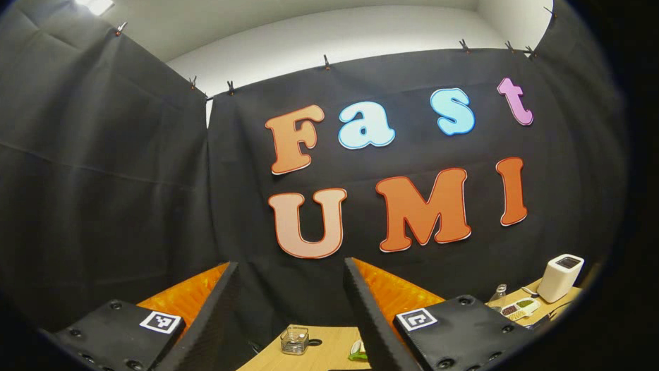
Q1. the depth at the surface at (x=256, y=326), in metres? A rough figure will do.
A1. 0.83 metres.

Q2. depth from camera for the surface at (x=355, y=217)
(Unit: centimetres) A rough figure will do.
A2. 79 centimetres.

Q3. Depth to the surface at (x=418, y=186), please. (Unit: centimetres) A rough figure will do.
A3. 73 centimetres.

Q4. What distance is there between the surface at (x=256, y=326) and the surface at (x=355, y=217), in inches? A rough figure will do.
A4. 30 inches.

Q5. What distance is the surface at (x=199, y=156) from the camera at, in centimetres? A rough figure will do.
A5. 95 centimetres.

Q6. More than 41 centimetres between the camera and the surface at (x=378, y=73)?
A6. Yes.

